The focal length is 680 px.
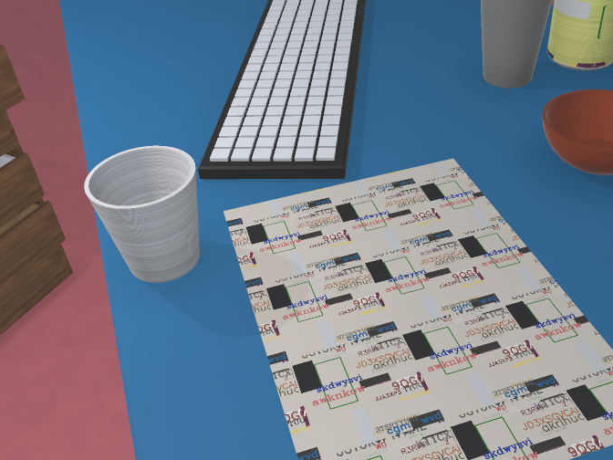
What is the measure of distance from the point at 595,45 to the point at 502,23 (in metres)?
0.117

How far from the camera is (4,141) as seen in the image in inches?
59.10

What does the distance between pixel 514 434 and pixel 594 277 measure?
0.151 metres

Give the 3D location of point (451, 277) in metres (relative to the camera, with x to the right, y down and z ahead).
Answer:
(0.105, 0.035, 0.486)

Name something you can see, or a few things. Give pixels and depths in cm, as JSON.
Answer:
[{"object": "cup", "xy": [151, 226], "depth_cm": 46.7}, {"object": "keyboard", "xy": [291, 95], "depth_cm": 68.5}, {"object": "bowl", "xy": [605, 130], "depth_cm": 60.1}]

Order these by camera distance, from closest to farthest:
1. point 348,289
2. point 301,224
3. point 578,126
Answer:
point 348,289 < point 301,224 < point 578,126

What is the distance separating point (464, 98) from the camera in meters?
0.687

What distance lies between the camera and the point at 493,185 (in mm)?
568

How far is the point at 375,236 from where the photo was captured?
0.529m

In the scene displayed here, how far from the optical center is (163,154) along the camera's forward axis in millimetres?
510

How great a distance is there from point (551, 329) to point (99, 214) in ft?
1.031

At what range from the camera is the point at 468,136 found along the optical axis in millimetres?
630

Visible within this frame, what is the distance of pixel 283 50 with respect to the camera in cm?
77.1

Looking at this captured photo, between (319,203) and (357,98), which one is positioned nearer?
(319,203)

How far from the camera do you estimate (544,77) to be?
2.323ft

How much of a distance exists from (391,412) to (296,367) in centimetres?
6.9

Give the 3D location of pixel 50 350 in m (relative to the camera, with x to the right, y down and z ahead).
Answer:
(-0.588, 0.278, 1.591)

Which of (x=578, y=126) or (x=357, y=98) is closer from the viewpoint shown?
(x=578, y=126)
